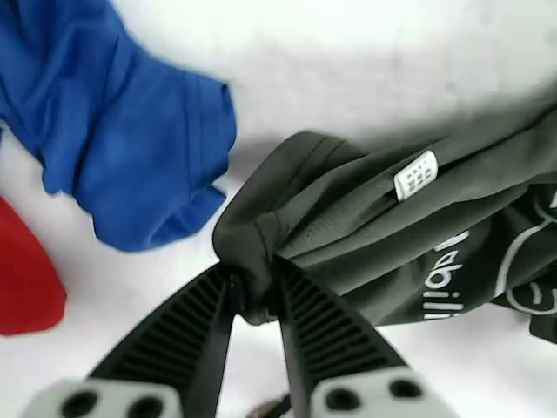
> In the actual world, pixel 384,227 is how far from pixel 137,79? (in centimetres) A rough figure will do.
12
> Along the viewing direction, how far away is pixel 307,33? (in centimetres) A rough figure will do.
17
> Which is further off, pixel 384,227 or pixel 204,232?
pixel 204,232
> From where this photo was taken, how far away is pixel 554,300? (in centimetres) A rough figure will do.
20
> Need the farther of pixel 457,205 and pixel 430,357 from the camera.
pixel 430,357
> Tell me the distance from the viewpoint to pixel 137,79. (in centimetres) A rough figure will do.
16
